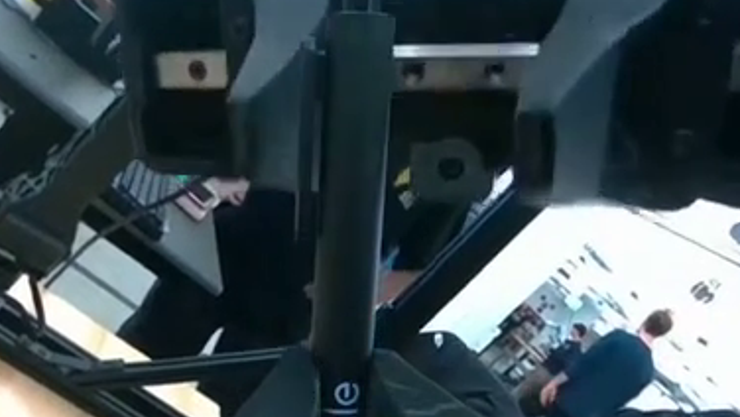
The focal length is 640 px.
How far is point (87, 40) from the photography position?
1.139 m

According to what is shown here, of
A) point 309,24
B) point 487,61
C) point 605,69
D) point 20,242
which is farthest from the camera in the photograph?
point 20,242

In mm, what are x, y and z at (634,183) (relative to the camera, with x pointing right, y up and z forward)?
(53, 5, 140)

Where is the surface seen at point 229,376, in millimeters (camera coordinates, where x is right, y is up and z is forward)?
(-149, -178, 649)

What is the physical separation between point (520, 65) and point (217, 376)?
0.563 metres

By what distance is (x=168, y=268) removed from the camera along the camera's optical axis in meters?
1.012

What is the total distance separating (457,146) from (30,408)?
21.89 inches

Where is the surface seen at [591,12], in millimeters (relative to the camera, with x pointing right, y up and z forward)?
(40, 35, 127)

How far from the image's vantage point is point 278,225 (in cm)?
110.3

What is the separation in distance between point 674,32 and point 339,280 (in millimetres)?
85

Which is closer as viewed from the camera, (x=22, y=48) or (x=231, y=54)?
(x=231, y=54)

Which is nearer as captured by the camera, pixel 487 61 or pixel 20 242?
pixel 487 61

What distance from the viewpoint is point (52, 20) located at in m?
1.135

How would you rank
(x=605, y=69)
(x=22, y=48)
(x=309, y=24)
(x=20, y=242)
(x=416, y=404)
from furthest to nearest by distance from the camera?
1. (x=22, y=48)
2. (x=20, y=242)
3. (x=309, y=24)
4. (x=605, y=69)
5. (x=416, y=404)

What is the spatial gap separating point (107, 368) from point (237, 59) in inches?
21.66

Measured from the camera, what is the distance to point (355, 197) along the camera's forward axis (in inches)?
3.68

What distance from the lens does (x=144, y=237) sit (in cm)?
97.7

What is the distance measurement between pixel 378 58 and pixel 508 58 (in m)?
0.074

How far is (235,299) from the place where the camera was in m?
1.075

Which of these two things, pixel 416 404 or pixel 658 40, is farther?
pixel 658 40

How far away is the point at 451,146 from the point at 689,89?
0.055m

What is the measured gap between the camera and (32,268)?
1.881 ft

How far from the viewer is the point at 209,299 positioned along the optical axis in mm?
1059
